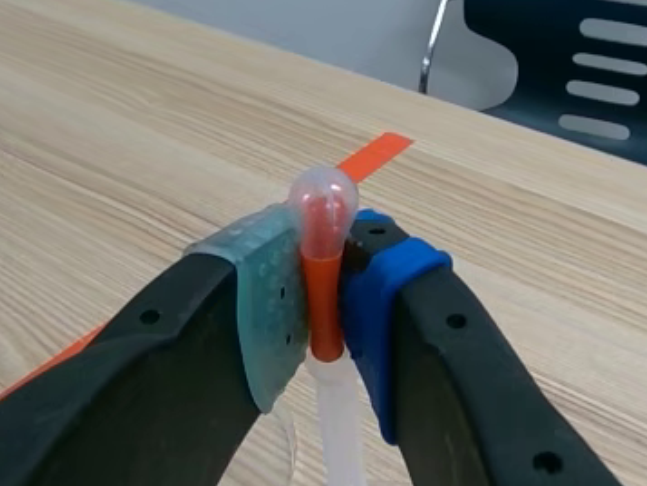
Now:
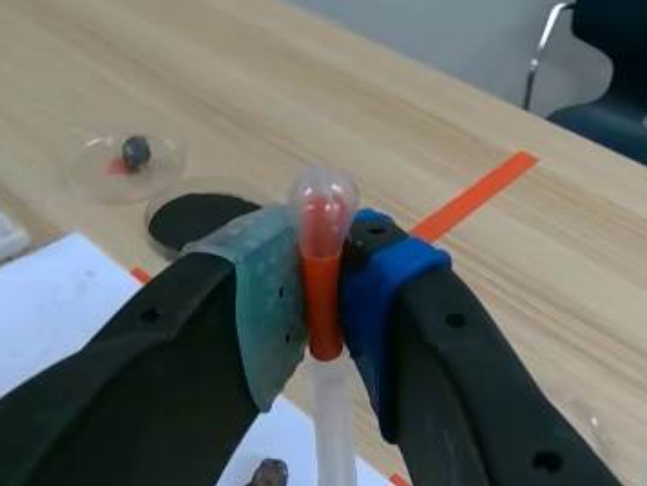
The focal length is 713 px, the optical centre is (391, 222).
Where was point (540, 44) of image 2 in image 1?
[431, 41]
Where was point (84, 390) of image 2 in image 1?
on the gripper
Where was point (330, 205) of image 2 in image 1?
moved
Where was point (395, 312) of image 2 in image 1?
on the gripper
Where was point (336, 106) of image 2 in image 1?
[126, 94]
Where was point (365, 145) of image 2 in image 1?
[158, 140]
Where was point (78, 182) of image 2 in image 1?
out of view
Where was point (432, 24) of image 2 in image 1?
[307, 31]
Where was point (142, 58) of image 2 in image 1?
out of view
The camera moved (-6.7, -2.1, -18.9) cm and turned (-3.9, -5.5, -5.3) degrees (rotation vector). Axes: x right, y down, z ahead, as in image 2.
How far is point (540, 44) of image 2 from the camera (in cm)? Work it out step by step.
Same point in image 1: (431, 41)
Lens distortion: small
Corrected for the turn = (431, 41) rotated by (3.9, 5.5, 5.3) degrees = (521, -6)
Disparity in y = -6 - 44 = -50 px
Pixels from centre = -6 - 222 = -228 px
Depth = (focal length · move down - pixels from centre · move ahead) / disparity = (713 · (-2.1) - (-228) · (-18.9)) / (-50) = (-1497.3 - 4309.2) / (-50) = -5806.5 / (-50) = 116.1 cm
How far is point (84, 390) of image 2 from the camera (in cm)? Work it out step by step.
Same point in image 1: it moves with the camera, so can't triangulate
Depth ≈ 7.2 cm
